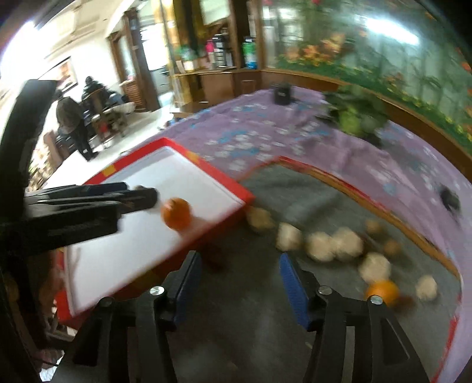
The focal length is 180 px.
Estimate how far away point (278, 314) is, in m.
0.138
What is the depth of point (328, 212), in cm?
19.8
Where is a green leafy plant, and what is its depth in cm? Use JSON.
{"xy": [356, 110], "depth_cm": 27.2}
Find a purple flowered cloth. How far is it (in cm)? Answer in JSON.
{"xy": [243, 132], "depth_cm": 35.3}
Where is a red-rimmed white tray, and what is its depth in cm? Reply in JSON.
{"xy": [99, 267], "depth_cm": 16.7}
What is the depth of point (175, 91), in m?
1.774
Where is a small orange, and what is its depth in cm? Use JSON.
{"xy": [176, 213], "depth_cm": 18.2}
